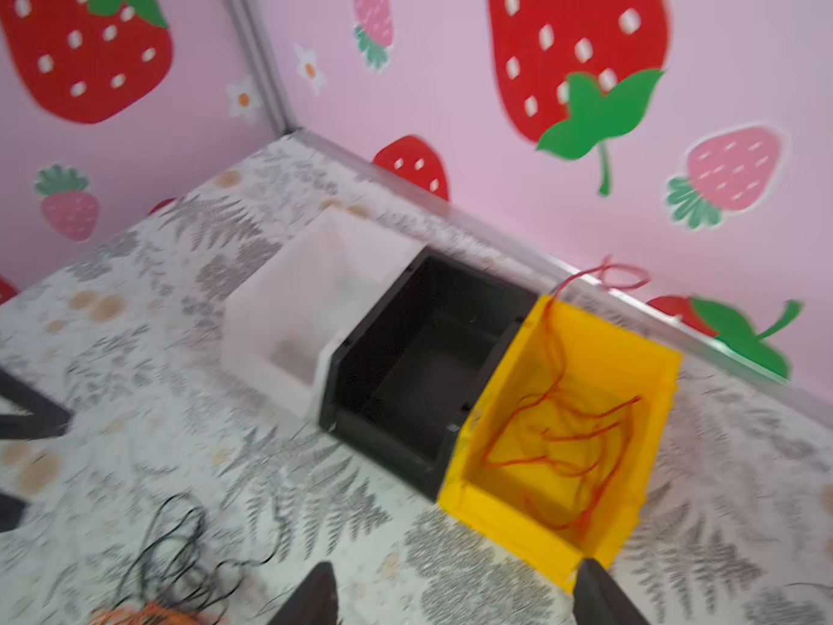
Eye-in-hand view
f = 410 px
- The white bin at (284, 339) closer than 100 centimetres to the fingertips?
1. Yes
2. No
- 1
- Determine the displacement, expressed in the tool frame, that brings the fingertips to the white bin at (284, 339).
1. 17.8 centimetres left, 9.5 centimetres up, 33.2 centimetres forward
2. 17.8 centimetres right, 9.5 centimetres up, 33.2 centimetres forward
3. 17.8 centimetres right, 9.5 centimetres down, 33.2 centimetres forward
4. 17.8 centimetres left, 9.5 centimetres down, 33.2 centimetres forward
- 4
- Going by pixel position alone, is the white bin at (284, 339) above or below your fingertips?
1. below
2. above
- 2
